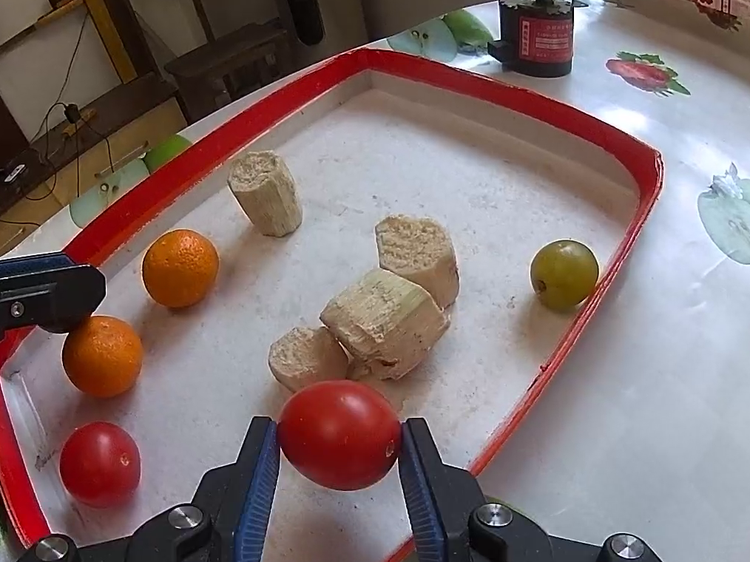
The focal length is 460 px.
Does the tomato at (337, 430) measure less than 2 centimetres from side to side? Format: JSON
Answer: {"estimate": false}
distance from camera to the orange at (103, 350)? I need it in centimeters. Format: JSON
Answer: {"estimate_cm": 16.0}
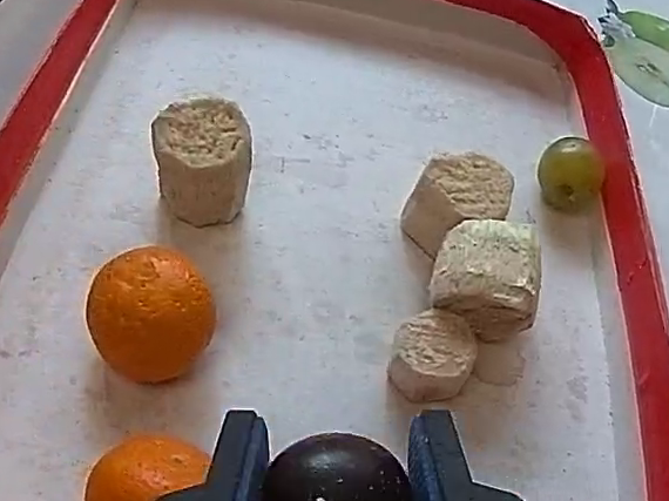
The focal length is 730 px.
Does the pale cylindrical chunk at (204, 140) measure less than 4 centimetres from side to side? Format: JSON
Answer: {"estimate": true}
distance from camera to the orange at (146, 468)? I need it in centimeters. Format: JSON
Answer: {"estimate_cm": 14.8}
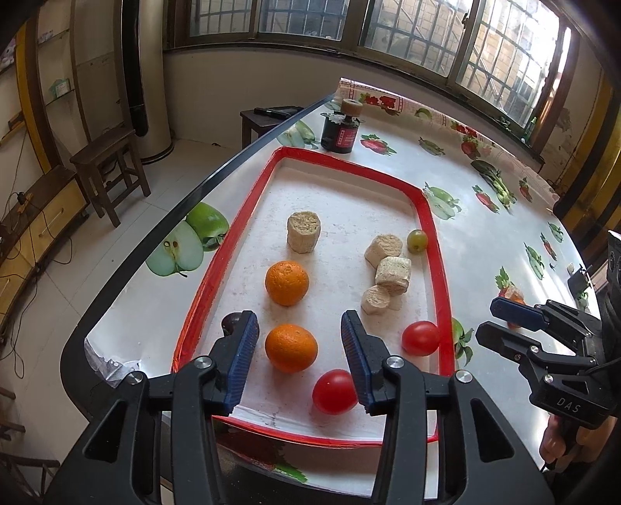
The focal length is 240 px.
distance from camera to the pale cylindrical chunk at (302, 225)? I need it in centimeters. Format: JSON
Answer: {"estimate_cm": 20.7}
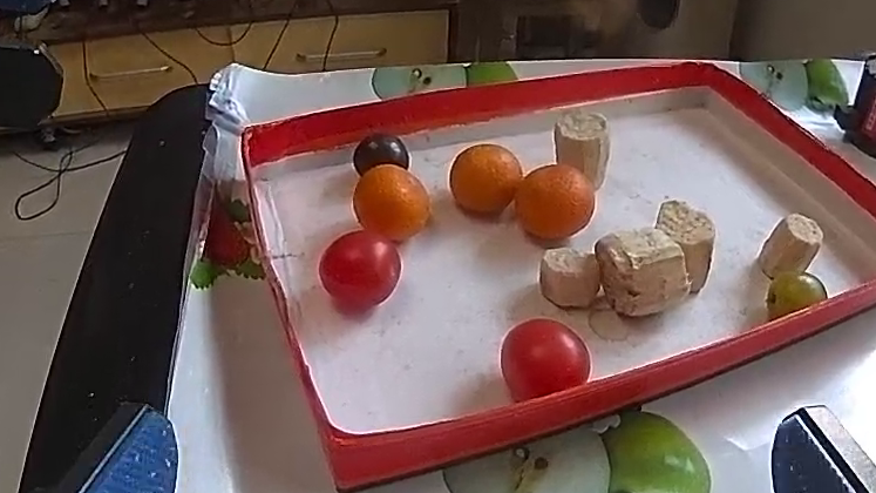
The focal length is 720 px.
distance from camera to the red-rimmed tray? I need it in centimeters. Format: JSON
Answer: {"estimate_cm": 26.4}
